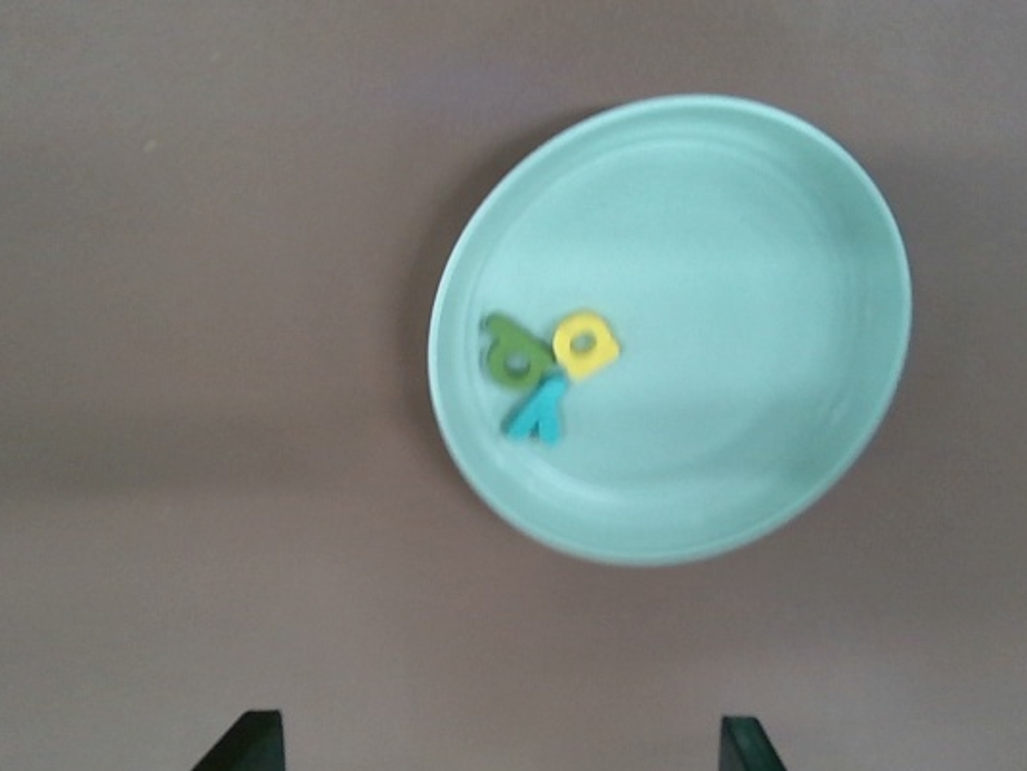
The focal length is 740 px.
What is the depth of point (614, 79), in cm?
27.4
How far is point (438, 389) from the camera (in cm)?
29.3
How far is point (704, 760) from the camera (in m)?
0.469
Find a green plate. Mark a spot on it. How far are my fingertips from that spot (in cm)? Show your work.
Where the fingertips would meet: at (508, 731), depth ≈ 16.4 cm
Green plate: at (706, 460), depth ≈ 35.3 cm
Ahead = object depth - fingertip depth = 35.3 - 16.4 = 18.9 cm
Right of the fingertips ≈ 8.2 cm
Down from the fingertips ≈ -6.1 cm
Straight-line distance = √(ahead² + right² + down²) = √(18.9² + 8.2² + (-6.1)²) = 21.5 cm
